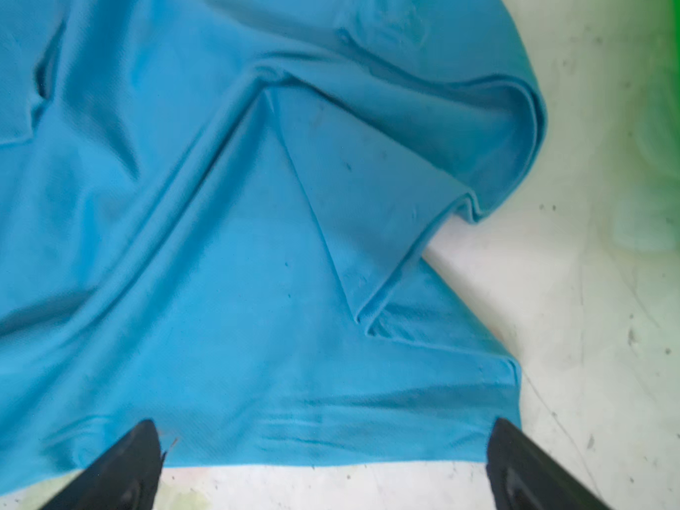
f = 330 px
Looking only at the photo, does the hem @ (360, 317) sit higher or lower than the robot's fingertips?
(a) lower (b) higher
b
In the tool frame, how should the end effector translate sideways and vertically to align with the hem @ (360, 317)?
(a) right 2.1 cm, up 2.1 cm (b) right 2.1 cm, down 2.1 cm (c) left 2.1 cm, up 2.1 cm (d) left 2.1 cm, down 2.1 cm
b
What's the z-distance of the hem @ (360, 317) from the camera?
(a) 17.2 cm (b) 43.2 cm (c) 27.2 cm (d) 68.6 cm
a
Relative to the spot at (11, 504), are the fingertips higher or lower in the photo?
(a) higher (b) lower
a
